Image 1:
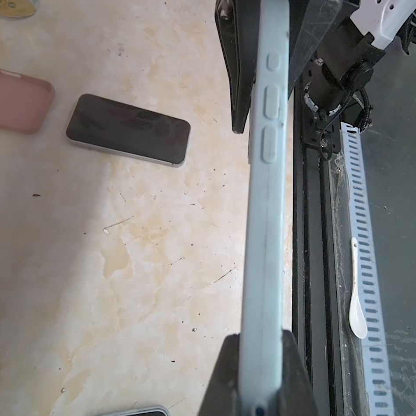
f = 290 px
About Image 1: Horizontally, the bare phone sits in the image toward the left.
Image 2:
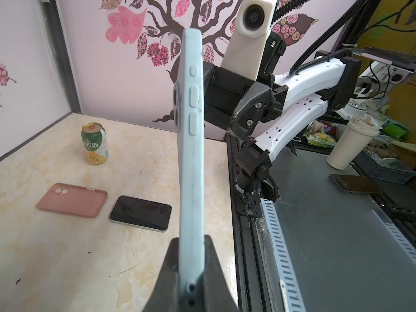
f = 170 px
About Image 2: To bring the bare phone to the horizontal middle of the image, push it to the right.
